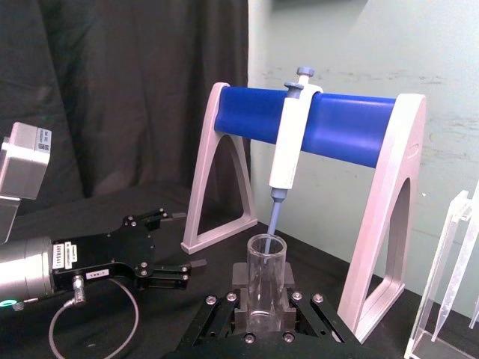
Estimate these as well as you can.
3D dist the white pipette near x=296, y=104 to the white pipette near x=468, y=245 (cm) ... 20.9
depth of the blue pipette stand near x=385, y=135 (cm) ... 27.3
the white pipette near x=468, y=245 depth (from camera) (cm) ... 26.4
